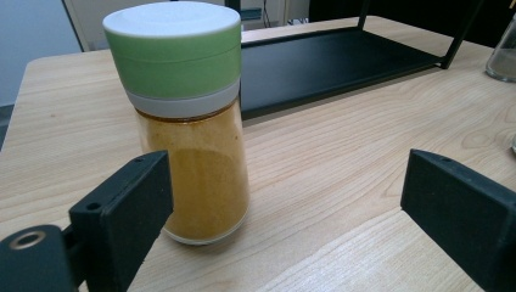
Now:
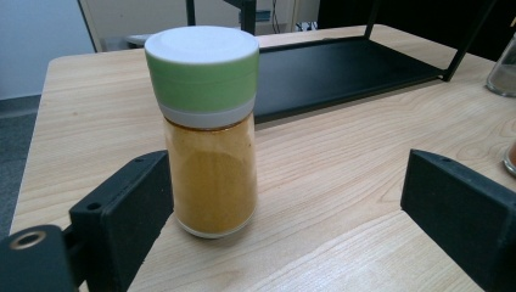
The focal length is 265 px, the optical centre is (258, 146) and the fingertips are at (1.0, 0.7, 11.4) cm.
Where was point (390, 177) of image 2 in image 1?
[393, 169]
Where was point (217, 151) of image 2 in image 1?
[198, 145]
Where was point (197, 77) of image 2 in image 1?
[165, 54]
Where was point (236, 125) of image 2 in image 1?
[219, 114]
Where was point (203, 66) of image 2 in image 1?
[170, 40]
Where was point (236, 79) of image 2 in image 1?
[213, 57]
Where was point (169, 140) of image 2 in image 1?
[142, 135]
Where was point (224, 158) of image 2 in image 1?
[207, 153]
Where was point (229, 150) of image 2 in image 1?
[212, 143]
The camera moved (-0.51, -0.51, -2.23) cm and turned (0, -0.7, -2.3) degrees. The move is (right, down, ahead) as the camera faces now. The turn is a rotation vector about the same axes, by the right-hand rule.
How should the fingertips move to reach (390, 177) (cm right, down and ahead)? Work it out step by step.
Match in image 1: (393, 169)
Lens distortion: small
With the camera's turn undone = (393, 169) rotated by (0, 0.7, 2.3) degrees = (396, 175)
Shift in x = 396 - 390 = 6 px, too small to triangulate
Depth ≈ 28.4 cm
Right of the camera = (x - centre x) × depth / focal length = (390 - 258) × 28.4 / 265 = 14.1 cm
Down from the camera = (y - centre y) × depth / focal length = (177 - 146) × 28.4 / 265 = 3.3 cm
From the fingertips = (right, down, depth) - fingertips = (14.1, 3.3, 28.4) - (1.0, 0.7, 11.4) = (13.1, 2.6, 17.0) cm
If I closed now, would that point be between the fingertips? no
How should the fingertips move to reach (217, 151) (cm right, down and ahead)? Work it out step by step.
Match in image 1: (198, 145)
Lens distortion: small
With the camera's turn undone = (198, 145) rotated by (0, 0.7, 2.3) degrees = (201, 143)
Shift in x = 201 - 217 = -16 px
Pixels from centre = 201 - 258 = -57 px
Depth = (focal length × move right - pixels from centre × move ahead) / shift = (265 × (-0.51) - (-57) × (-2.23)) / (-16) = (-135.15 - 127.11) / (-16) = -262.26 / (-16) = 16.4 cm
Right of the camera = (x - centre x) × depth / focal length = (217 - 258) × 16.4 / 265 = -2.5 cm
Down from the camera = (y - centre y) × depth / focal length = (151 - 146) × 16.4 / 265 = 0.3 cm
From the fingertips = (right, down, depth) - fingertips = (-2.5, 0.3, 16.4) - (1.0, 0.7, 11.4) = (-3.5, -0.4, 5.0) cm
If I closed now, would that point be between the fingertips? no
